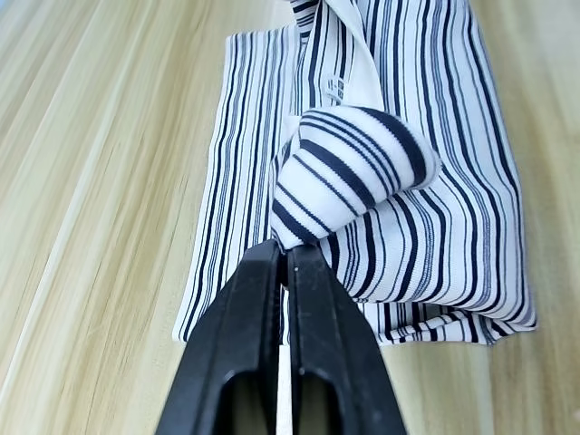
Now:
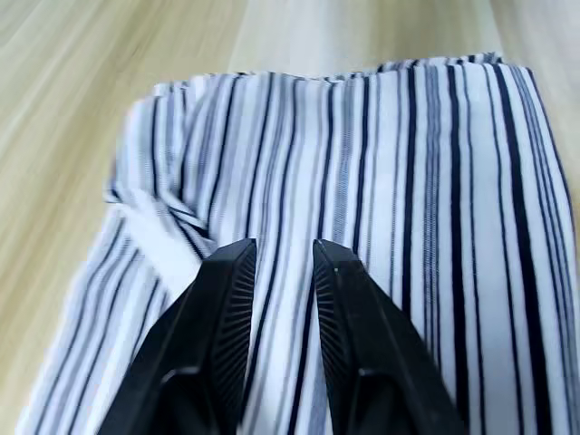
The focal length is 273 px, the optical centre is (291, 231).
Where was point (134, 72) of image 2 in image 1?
[207, 30]
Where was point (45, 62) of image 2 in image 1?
[132, 30]
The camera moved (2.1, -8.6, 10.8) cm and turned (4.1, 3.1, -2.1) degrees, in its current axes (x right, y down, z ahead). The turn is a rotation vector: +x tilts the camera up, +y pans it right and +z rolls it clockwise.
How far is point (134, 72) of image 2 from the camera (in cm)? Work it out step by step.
Match in image 1: (207, 30)
Lens distortion: small
Without the rotation = (207, 30) rotated by (-4.1, -3.1, 2.1) degrees = (202, 53)
Parallax in x = 202 - 134 = 68 px
Pixels from centre = 202 - 291 = -89 px
Depth = (focal length * move right - pixels from centre * move ahead) / parallax = (273 * 2.1 - (-89) * 10.8) / 68 = (573.3 - (-961.2)) / 68 = 1534.5 / 68 = 22.6 cm
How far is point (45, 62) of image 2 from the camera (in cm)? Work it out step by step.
Match in image 1: (132, 30)
Lens distortion: small
Without the rotation = (132, 30) rotated by (-4.1, -3.1, 2.1) degrees = (127, 47)
Parallax in x = 127 - 45 = 82 px
Pixels from centre = 127 - 291 = -164 px
Depth = (focal length * move right - pixels from centre * move ahead) / parallax = (273 * 2.1 - (-164) * 10.8) / 82 = (573.3 - (-1771.2)) / 82 = 2344.5 / 82 = 28.6 cm
